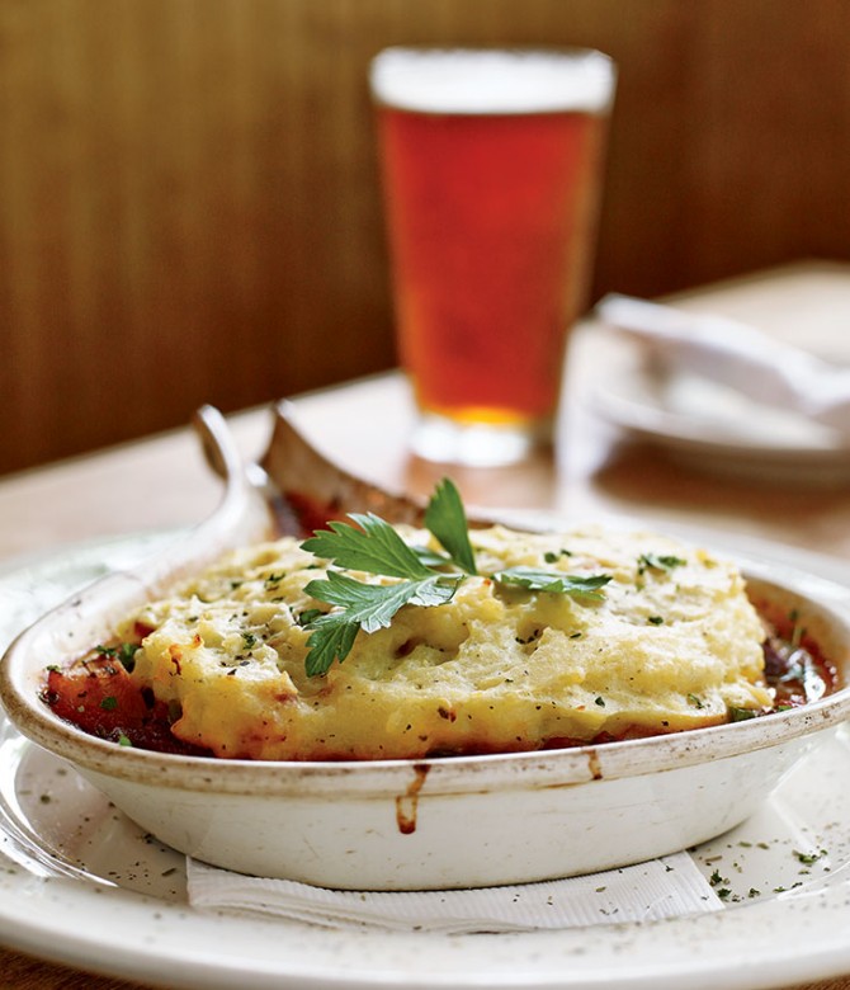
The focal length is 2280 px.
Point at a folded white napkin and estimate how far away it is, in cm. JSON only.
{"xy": [470, 906], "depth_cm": 48.7}
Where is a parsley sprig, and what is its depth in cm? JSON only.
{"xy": [407, 567], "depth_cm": 53.7}
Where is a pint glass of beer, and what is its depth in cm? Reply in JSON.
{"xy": [489, 235], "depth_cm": 86.2}
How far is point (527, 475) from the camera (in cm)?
86.7
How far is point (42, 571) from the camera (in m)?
0.653
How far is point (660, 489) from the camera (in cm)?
84.8
